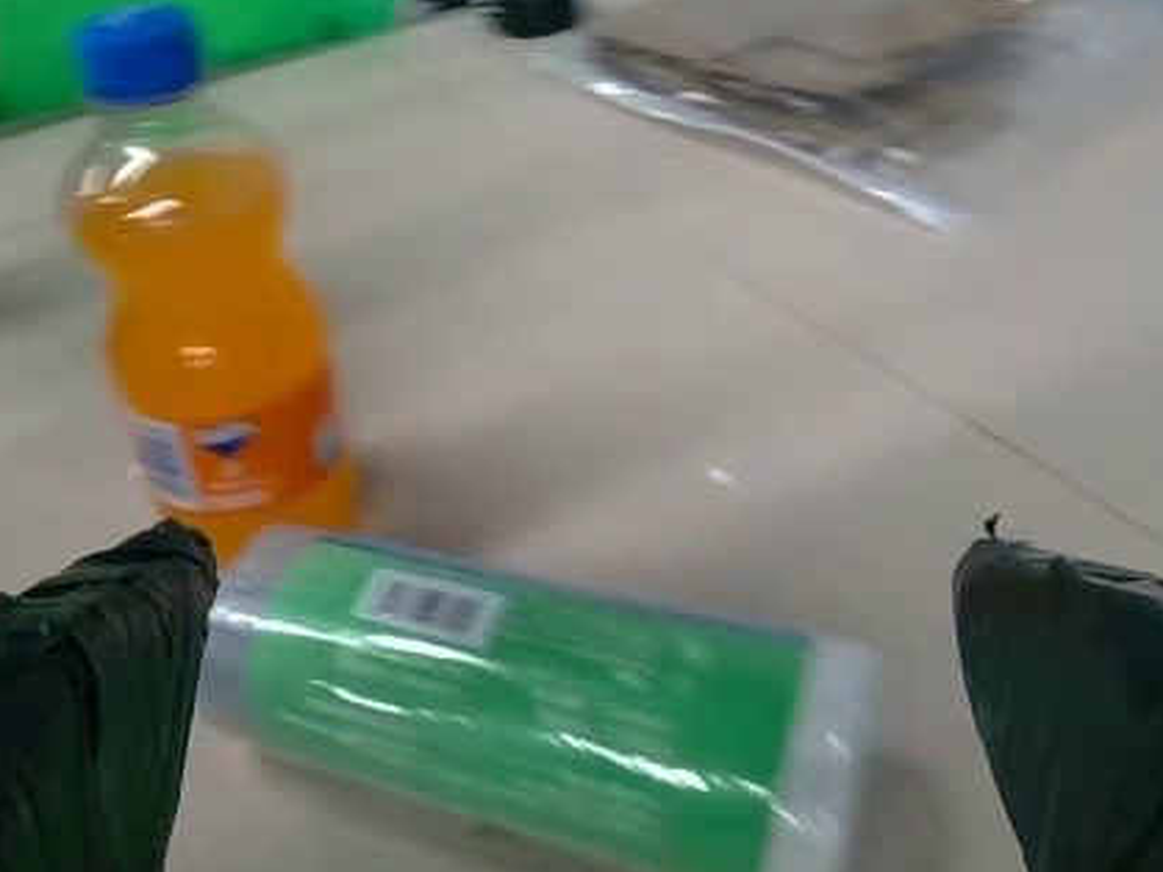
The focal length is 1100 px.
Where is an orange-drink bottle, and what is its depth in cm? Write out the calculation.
Position in the image: (179, 190)
Edge pixels: (115, 304), (283, 257)
Apparent size = √((283 - 115)² + (304 - 257)²) = 174 px
Real size ≈ 4.3 cm
Depth = focal length × real size / apparent size = 1100 × 4.3 / 174 = 27.2 cm
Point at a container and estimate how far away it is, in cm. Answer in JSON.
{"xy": [689, 751], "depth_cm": 20.9}
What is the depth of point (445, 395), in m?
0.38
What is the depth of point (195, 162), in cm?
25.4
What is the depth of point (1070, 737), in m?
0.08
